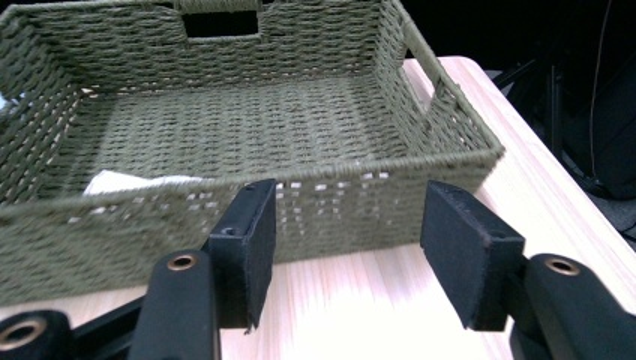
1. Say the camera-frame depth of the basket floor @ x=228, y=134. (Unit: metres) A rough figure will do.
0.38
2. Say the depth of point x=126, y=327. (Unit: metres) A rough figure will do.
0.06
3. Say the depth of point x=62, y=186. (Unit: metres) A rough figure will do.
0.32
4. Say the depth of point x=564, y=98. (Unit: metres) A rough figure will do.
1.25
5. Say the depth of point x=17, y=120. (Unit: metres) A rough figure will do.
0.30
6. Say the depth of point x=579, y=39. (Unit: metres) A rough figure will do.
1.14
